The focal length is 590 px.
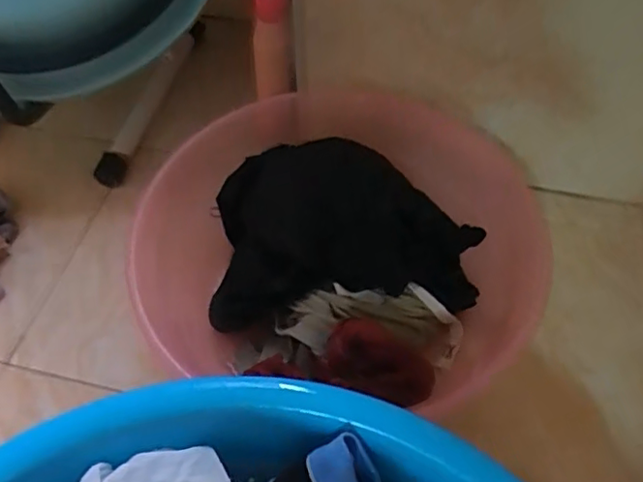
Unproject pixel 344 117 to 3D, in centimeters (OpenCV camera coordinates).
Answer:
(2.4, -13.0, 62.2)

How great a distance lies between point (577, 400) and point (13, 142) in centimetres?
69.8

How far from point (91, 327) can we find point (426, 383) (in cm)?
34.2

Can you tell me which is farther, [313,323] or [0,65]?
[0,65]

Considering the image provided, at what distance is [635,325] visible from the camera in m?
0.595

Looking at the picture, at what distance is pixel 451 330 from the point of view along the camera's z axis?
565 mm

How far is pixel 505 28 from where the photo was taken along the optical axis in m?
0.573

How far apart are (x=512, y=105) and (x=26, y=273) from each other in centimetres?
55.7

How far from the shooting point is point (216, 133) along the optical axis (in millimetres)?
564

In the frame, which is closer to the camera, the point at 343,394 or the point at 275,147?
the point at 343,394

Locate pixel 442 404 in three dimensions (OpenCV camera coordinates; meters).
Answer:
(0.086, 0.116, 0.418)

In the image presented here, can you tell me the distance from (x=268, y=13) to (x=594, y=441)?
53.5cm

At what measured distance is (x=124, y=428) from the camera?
14.55 inches

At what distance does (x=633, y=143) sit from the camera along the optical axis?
641 mm

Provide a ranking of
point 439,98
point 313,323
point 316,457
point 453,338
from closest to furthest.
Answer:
point 316,457 < point 313,323 < point 453,338 < point 439,98

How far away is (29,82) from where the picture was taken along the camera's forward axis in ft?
1.923

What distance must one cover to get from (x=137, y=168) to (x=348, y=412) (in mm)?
487

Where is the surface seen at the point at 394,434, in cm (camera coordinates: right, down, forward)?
(4.6, 12.2, 37.3)

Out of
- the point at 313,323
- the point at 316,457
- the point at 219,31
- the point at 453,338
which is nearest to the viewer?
the point at 316,457

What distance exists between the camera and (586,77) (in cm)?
60.2

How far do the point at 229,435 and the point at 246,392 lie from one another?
0.030 m

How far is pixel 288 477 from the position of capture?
35.9 cm

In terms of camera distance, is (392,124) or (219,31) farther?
(219,31)
